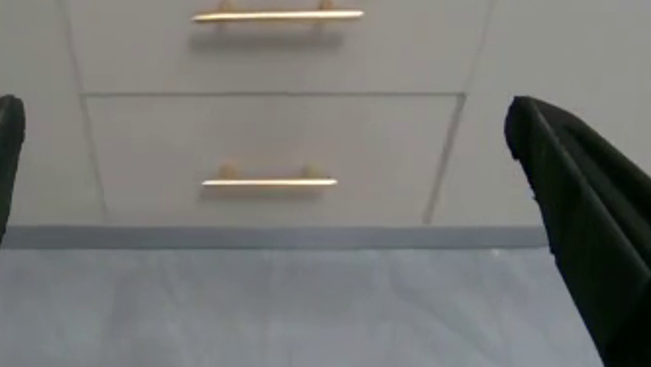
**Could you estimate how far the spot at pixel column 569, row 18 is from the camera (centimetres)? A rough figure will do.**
65 centimetres

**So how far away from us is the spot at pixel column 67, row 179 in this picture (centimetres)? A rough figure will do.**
74 centimetres

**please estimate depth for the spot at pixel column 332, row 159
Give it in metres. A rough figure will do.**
0.76 metres

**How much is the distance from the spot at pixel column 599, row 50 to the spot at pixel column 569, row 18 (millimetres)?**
58 millimetres

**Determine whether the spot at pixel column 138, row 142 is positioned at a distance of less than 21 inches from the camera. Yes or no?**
no

